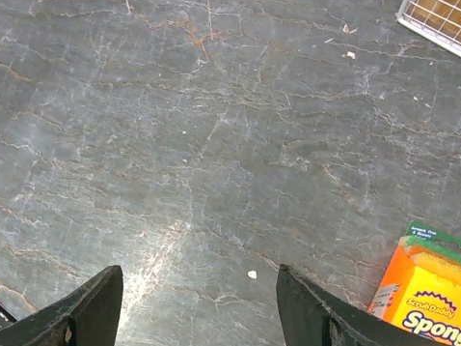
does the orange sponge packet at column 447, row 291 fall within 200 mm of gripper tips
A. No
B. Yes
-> B
